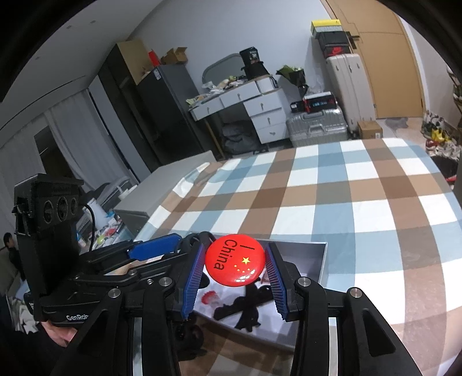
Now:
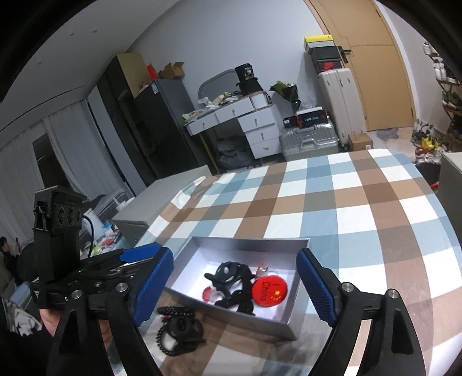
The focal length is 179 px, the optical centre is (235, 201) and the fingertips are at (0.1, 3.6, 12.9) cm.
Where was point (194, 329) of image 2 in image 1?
[194, 336]
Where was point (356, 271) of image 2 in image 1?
[373, 277]
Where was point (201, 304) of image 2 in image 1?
[199, 314]
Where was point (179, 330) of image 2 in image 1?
[177, 338]
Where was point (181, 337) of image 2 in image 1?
[179, 346]
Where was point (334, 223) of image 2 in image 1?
[349, 219]
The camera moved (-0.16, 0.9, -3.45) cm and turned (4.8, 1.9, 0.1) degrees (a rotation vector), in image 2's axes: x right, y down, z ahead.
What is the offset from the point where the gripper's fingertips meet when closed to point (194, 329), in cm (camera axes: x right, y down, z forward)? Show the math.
Match in image 1: (194, 336)
Lens distortion: too large to triangulate
Depth: about 17.2 cm
Right of the camera: about -5.1 cm
Down from the camera: about 15.7 cm
From the fingertips = (right, down, depth) - fingertips = (-5.1, 15.7, 17.2) - (0.1, 3.6, 12.9) = (-5.2, 12.1, 4.3) cm
Between the fingers? no
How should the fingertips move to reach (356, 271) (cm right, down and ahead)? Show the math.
Match in image 1: (373, 277)
Lens distortion: too large to triangulate
Depth: about 17.2 cm
Right of the camera: about 15.1 cm
Down from the camera: about 8.7 cm
From the fingertips = (right, down, depth) - fingertips = (15.1, 8.7, 17.2) - (0.1, 3.6, 12.9) = (15.0, 5.1, 4.3) cm
Between the fingers? no
